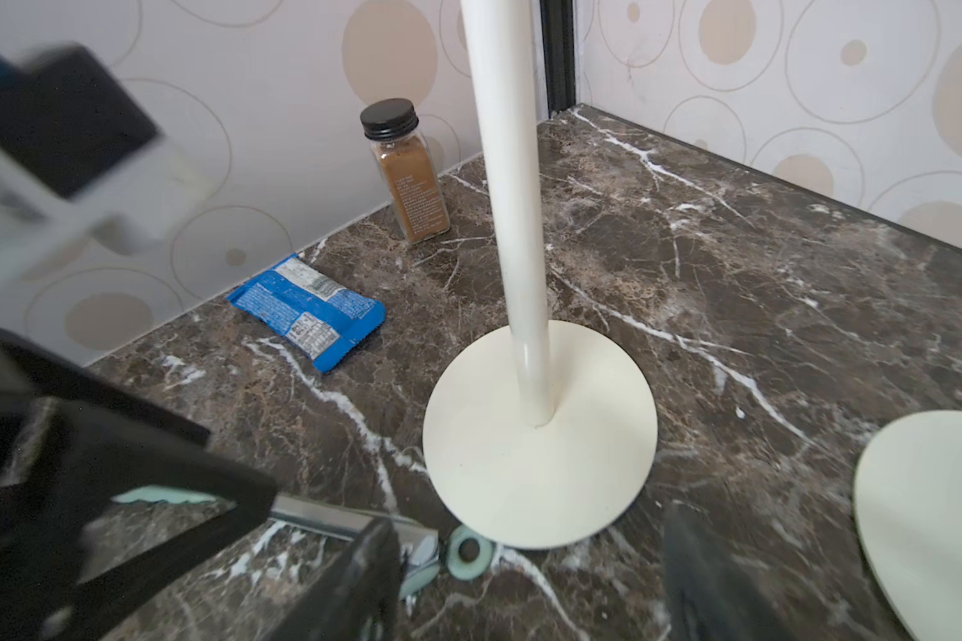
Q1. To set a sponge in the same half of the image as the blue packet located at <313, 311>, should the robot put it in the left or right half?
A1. left

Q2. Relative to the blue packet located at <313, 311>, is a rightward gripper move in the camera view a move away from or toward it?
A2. away from

